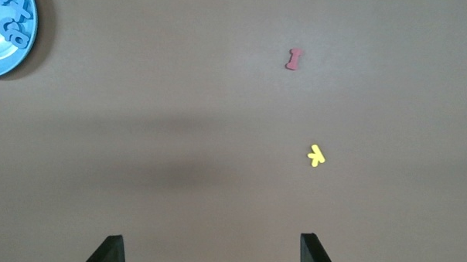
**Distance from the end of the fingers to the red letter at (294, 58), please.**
363 millimeters

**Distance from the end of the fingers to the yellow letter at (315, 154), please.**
355 millimeters

